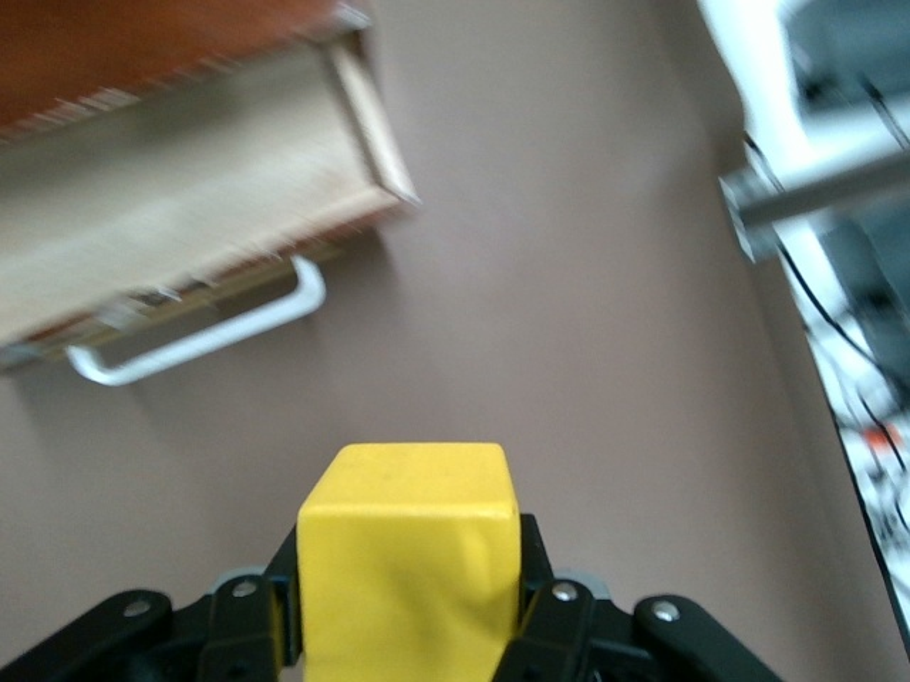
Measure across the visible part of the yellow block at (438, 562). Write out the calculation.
Real size ≈ 4.9 cm
Endpoints: (300, 562), (519, 562)
Apparent size = 519 - 300 = 219 px
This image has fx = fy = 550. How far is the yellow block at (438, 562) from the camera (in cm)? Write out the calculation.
Depth = focal length × real size / apparent size = 550 × 4.9 / 219 = 12.3 cm
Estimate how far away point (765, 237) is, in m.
0.523
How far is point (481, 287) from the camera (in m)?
0.541
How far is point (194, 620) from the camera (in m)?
0.109
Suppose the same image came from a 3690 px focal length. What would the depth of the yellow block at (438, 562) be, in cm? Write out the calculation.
Depth = focal length × real size / apparent size = 3690 × 4.9 / 219 = 82.6 cm
